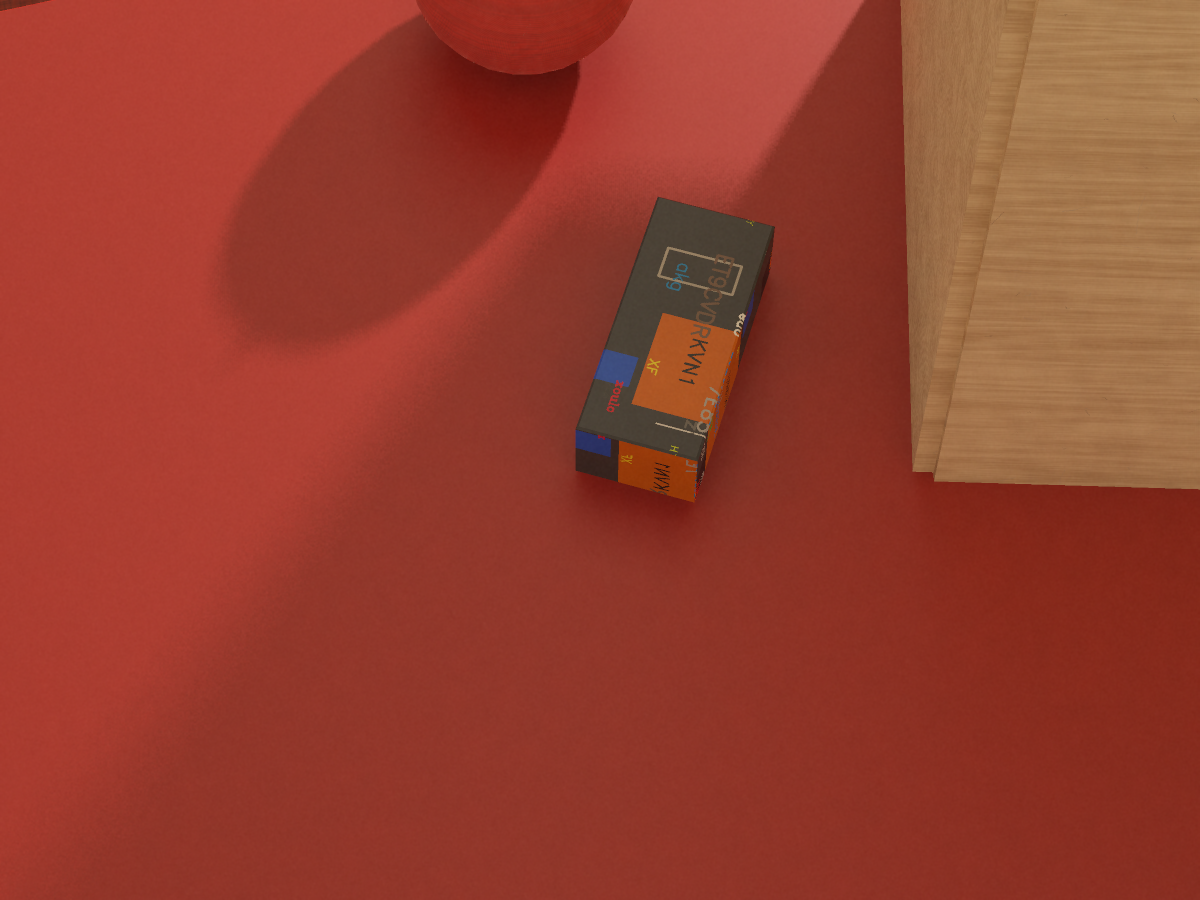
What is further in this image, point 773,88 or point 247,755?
point 773,88

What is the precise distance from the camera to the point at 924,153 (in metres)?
1.03

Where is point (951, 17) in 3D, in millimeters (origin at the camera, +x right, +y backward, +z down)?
(110, -954, -135)

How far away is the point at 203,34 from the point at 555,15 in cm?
14.4

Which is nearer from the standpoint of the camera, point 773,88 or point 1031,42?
point 1031,42

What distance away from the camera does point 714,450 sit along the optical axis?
1038 millimetres

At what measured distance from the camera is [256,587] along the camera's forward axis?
101.1cm

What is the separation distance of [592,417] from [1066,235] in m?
0.18

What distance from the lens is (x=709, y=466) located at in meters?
1.03

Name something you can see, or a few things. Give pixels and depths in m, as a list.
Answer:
- box (674,349): 1.023 m

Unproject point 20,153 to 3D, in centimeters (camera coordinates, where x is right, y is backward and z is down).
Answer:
(-20.8, -109.6, -10.6)

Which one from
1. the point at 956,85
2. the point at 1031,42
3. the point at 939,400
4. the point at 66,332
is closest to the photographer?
the point at 1031,42

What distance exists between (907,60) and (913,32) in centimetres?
2.1

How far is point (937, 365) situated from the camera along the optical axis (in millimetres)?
974

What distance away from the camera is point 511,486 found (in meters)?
1.03

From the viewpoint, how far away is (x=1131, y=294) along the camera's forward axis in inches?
36.54

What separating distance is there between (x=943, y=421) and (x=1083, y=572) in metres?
0.07

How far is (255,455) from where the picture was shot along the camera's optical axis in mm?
1035
